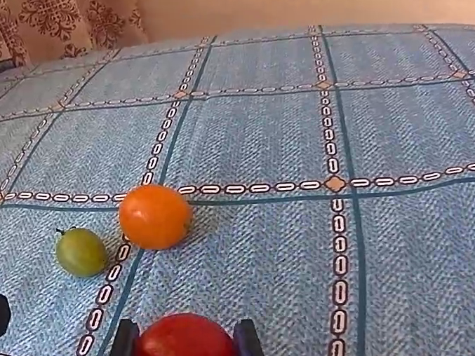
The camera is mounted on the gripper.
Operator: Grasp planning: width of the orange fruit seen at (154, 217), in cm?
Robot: Roughly 4 cm
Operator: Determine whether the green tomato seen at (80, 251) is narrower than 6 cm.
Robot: Yes
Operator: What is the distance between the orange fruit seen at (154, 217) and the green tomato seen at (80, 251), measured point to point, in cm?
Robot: Roughly 5 cm
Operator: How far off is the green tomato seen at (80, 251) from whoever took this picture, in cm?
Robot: Roughly 24 cm
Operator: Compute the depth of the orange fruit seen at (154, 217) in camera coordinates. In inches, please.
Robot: Roughly 9 in
